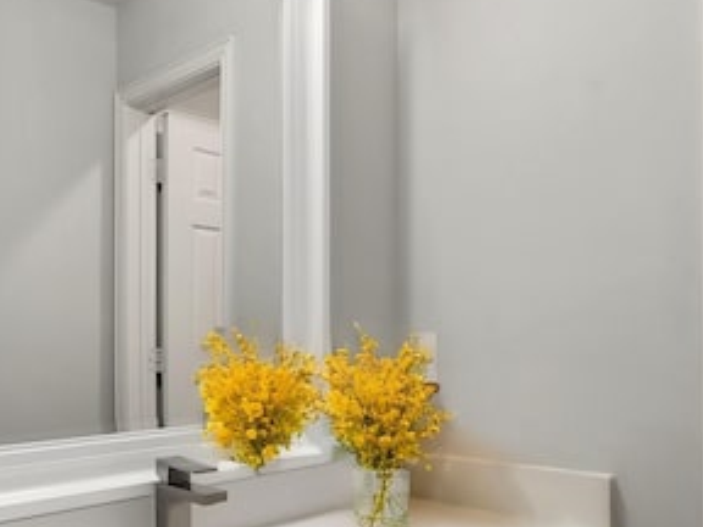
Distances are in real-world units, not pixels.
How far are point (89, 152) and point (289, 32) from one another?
54cm

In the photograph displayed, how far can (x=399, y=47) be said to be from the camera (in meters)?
1.84

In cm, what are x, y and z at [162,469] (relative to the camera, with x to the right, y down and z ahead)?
(-32, 35, 126)

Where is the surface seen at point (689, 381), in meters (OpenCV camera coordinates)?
(0.61, 0.22, 1.29)

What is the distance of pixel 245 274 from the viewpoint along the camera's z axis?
60.1 inches

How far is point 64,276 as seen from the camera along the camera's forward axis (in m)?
1.28

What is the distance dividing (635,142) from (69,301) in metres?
1.07

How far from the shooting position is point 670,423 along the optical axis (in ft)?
4.29

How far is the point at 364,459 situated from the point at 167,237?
0.55m

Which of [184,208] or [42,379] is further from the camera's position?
[184,208]

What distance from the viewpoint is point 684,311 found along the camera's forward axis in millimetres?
1309

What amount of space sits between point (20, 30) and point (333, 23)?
2.24 feet

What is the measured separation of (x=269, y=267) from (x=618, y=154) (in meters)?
0.74

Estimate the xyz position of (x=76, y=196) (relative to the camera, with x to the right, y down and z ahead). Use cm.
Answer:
(-46, -11, 131)

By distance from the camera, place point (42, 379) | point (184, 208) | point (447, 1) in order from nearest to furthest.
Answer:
point (42, 379) → point (184, 208) → point (447, 1)

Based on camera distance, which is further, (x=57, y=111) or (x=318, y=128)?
(x=318, y=128)

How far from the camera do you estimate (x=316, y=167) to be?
1.63 m

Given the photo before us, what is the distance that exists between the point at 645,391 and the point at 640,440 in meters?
0.09

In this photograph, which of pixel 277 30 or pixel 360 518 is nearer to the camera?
pixel 360 518

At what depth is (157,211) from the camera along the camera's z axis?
1.41 meters

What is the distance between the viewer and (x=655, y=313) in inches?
53.0

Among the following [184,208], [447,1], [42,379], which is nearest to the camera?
[42,379]

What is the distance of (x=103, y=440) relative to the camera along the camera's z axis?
127 centimetres
